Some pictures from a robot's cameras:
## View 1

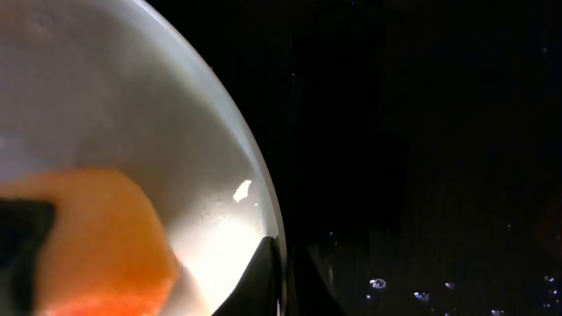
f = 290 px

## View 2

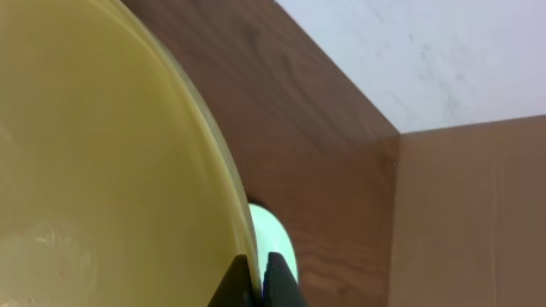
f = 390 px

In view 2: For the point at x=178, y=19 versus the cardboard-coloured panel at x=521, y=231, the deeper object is the cardboard-coloured panel at x=521, y=231.
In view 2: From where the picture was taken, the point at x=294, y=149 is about 54.4 cm away.
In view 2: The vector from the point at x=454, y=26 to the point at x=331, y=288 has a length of 40.9 cm.
